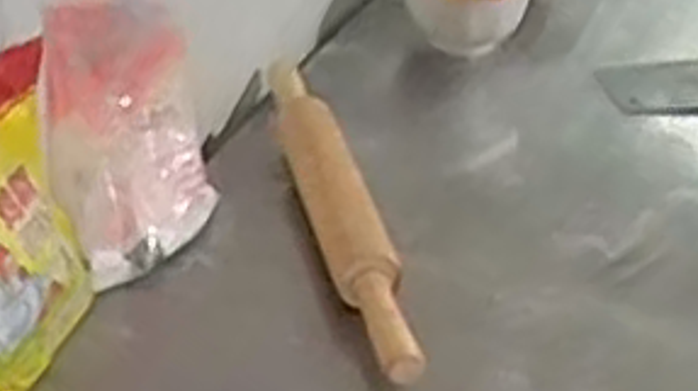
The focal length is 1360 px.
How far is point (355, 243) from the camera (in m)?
0.95
